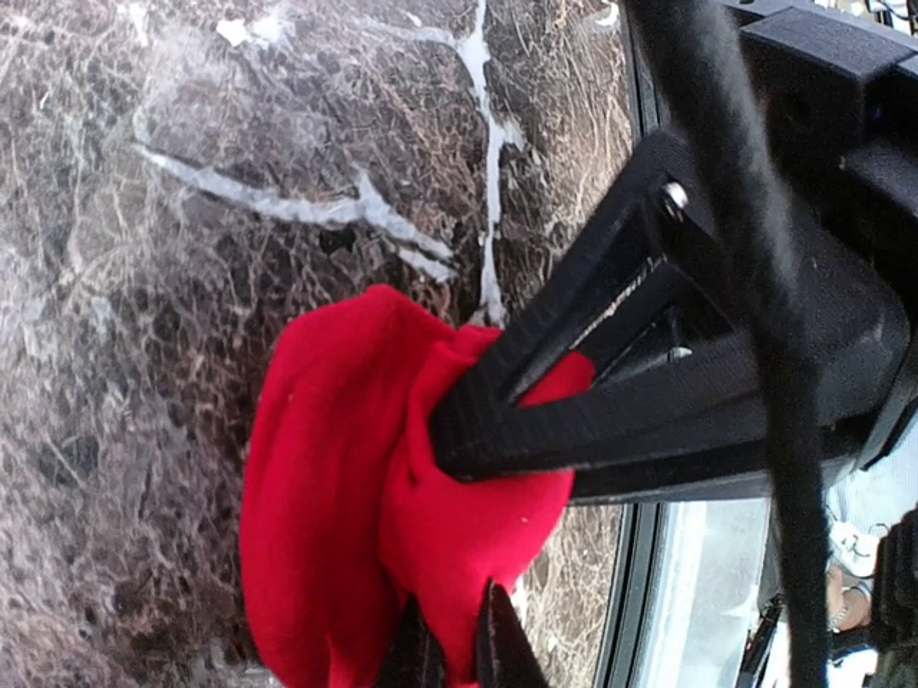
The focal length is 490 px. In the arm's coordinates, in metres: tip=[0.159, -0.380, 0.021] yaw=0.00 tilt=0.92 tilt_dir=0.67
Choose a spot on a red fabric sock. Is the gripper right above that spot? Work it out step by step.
Red fabric sock: at (355, 523)
Spot straight below the gripper: (417, 587)
Gap right in the picture ≈ -0.019 m
Gap up in the picture ≈ 0.020 m
Picture right, in the arm's axes = (cos(yaw), sin(yaw)) = (cos(0.00), sin(0.00)) = (1.000, 0.000)
Picture up, in the arm's axes = (-sin(yaw), cos(yaw)) = (0.000, 1.000)
Move = gap right * picture right + gap up * picture up = -0.019 * (1.000, 0.000) + 0.020 * (0.000, 1.000) = (-0.019, 0.020) m
Target = tip + move = (0.159, -0.380) + (-0.019, 0.020) = (0.140, -0.360) m
Distance to move = sqrt((-0.019)^2 + 0.020^2) = 0.028 m
Lined up (within 0.02 m)? 0.028 >= 0.02, so no
